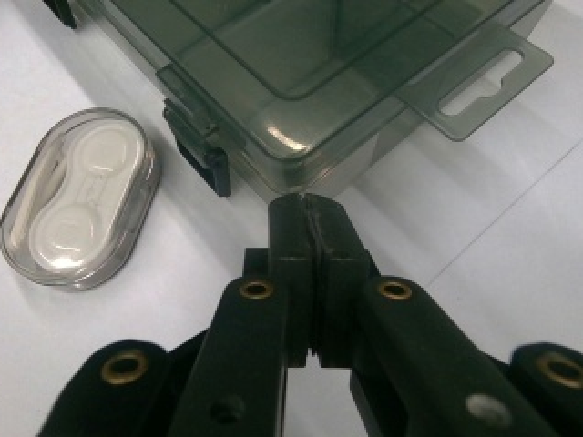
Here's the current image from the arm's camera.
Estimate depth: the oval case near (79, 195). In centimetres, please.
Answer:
roughly 12.7 cm
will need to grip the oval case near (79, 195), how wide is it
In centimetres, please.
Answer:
roughly 4.3 cm
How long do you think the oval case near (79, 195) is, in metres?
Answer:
roughly 0.062 m
